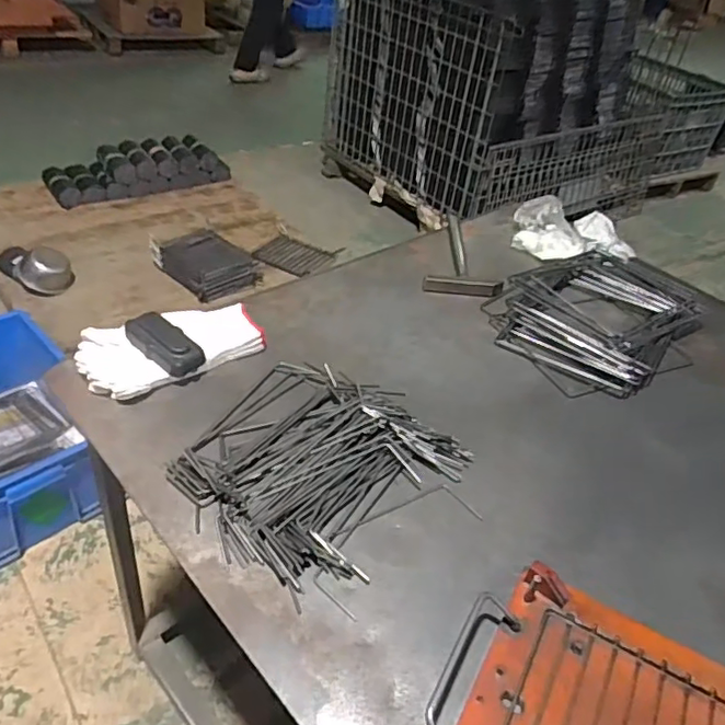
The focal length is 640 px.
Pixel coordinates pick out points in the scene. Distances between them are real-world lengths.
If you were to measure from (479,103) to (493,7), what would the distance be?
0.29 metres

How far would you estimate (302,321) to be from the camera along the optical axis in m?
0.89

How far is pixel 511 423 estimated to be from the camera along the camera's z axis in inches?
29.71

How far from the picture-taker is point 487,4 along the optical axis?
2.09 meters

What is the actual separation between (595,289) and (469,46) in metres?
1.50

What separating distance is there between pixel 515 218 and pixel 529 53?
1.40 meters

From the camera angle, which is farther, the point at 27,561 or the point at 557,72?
the point at 557,72

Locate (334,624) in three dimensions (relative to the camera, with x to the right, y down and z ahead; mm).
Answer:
(-24, 229, 555)

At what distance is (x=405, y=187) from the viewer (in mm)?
2615

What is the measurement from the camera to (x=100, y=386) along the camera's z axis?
0.72 metres

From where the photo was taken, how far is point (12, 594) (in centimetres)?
126.5

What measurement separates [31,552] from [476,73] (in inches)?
77.18

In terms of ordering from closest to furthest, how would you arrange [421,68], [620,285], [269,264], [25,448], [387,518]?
[387,518], [620,285], [25,448], [269,264], [421,68]

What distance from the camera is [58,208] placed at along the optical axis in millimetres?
2219

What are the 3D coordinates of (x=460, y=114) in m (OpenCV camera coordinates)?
(0.355, -0.898, 2.301)

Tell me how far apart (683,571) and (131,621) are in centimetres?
93.3

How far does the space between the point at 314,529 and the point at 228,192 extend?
204.4cm

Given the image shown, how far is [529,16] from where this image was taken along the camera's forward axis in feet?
7.38

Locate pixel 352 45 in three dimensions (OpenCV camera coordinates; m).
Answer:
(-0.043, -1.296, 2.600)

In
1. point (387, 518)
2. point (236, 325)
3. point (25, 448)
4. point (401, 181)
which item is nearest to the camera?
point (387, 518)

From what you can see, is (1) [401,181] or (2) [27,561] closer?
(2) [27,561]

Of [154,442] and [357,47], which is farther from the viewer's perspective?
[357,47]

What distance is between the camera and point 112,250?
2060mm
